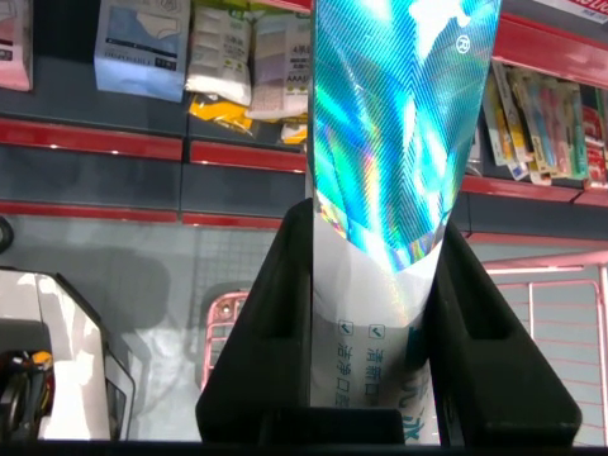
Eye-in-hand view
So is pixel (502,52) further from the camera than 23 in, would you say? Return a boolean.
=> False
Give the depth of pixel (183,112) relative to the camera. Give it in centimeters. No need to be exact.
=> Seen from the camera, pixel (183,112) lies at a depth of 66 cm.
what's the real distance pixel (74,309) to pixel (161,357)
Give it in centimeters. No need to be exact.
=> Straight-line distance, pixel (74,309) to pixel (161,357): 31 cm.
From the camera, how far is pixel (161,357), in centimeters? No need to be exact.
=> Looking through the camera, pixel (161,357) is about 109 cm away.
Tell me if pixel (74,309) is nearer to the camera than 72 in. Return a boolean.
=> True
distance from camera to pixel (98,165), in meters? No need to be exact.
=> Pixel (98,165) is at a depth of 0.99 m.
